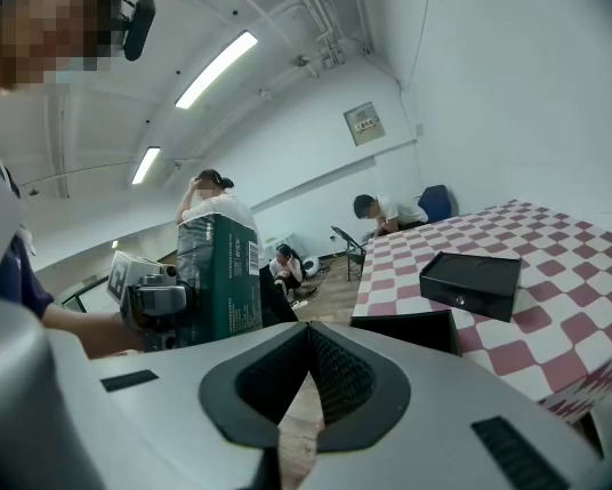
Distance of the box at (x=408, y=329) from camera < 20 centimeters?
Answer: no
What distance is point (x=231, y=139) from the camera at? Report lengths in cm. Reply in plain English.
Answer: 212 centimeters or so.
Compute the depth of point (x=356, y=225) in camera coordinates. Report lengths in cm. Reply in plain English.
Answer: About 220 centimeters.
Checking: how far is point (x=331, y=163) from my camera right now? Report lengths in cm. Reply in plain English.
Answer: Somewhere near 191 centimeters.
how far apart point (x=389, y=154) and the box at (x=408, y=329)
Report lengths in cm. Reply in plain English.
Answer: 190 centimeters or so.
What is the Euclidean distance between point (x=330, y=91) and point (x=356, y=225)? Report lengths in cm. Reply in plain English.
Answer: Roughly 165 centimeters.
